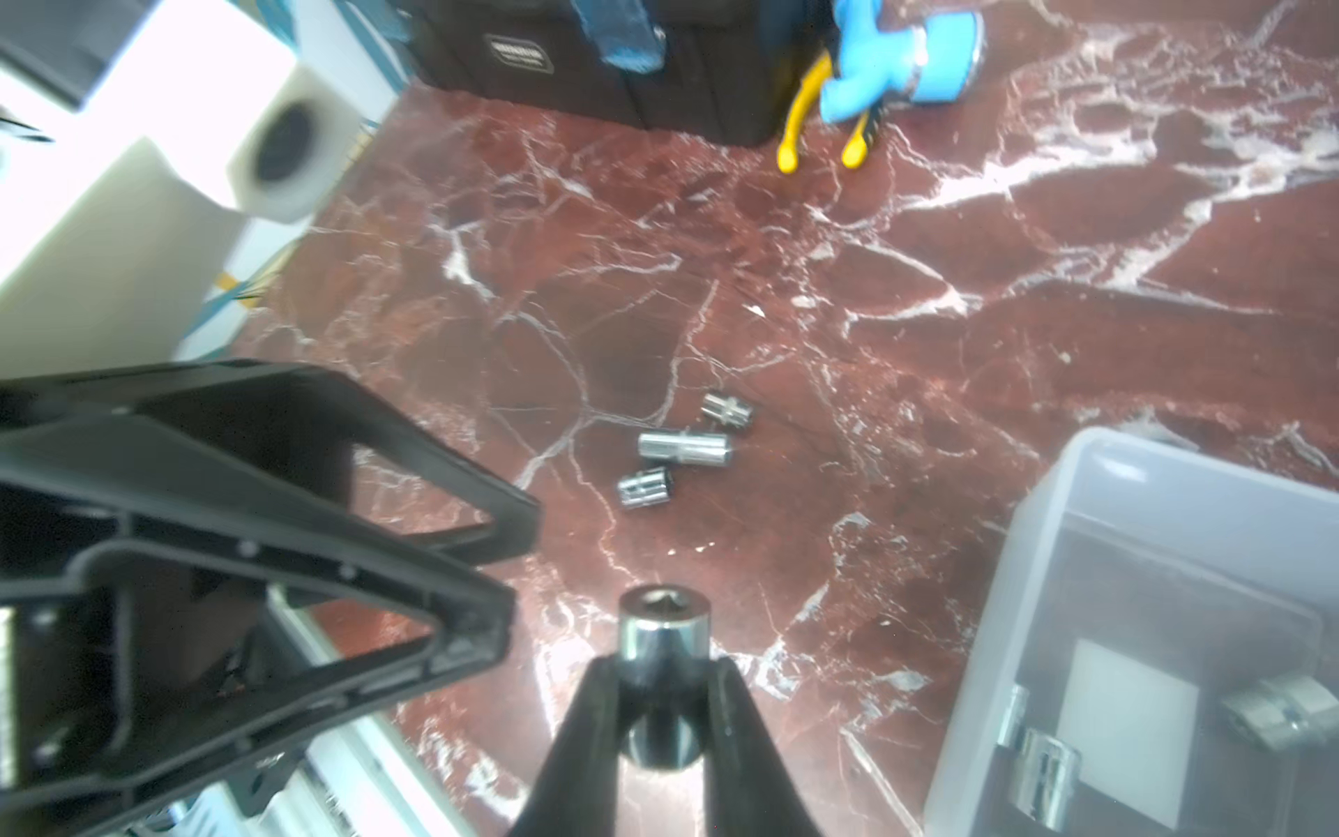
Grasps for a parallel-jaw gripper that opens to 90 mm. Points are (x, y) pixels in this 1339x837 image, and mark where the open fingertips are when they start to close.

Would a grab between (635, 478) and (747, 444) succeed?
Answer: No

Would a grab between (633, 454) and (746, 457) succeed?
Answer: Yes

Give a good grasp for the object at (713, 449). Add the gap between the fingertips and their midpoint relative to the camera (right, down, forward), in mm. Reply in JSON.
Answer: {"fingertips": [[626, 439], [756, 459]], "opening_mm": 76, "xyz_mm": [17, 19, 260]}

